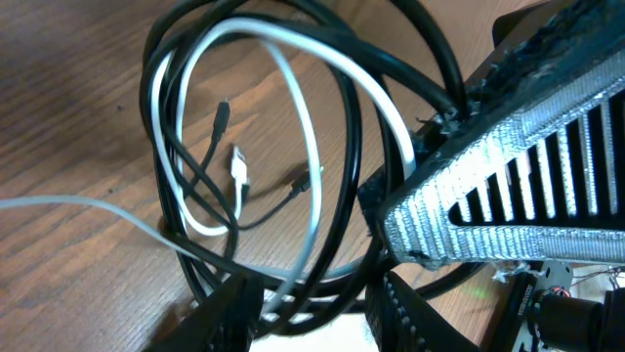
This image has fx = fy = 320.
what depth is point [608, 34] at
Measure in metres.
0.060 meters
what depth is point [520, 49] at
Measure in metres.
0.076 meters
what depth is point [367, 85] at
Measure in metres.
0.081 meters
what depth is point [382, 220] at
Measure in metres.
0.072 meters
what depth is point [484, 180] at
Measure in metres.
0.068 meters
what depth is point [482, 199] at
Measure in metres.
0.070 meters
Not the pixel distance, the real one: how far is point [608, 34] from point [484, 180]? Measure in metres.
0.035 meters
